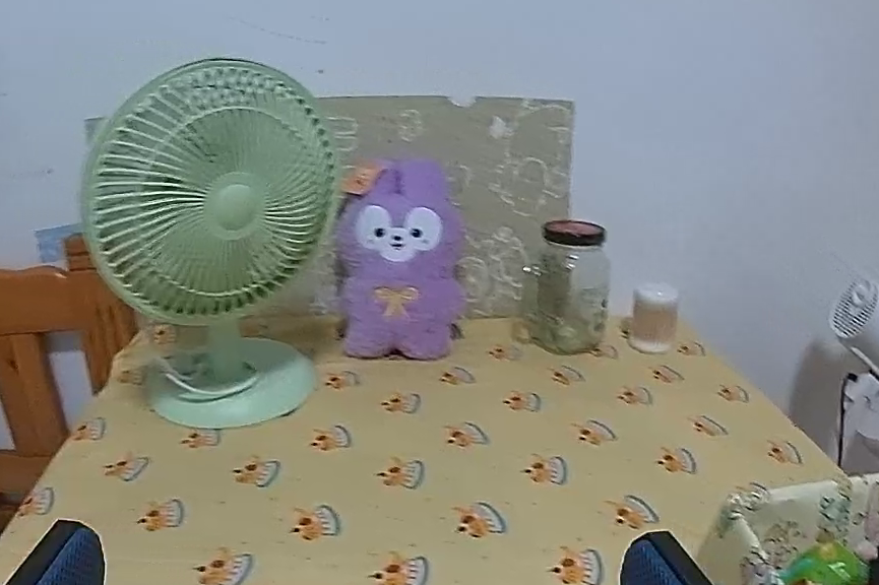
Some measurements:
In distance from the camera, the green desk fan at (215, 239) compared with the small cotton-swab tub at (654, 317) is closer.
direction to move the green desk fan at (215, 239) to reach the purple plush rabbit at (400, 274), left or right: right
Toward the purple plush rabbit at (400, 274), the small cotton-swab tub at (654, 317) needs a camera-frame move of 29.8 centimeters left, 4.2 centimeters up and 0.7 centimeters back.
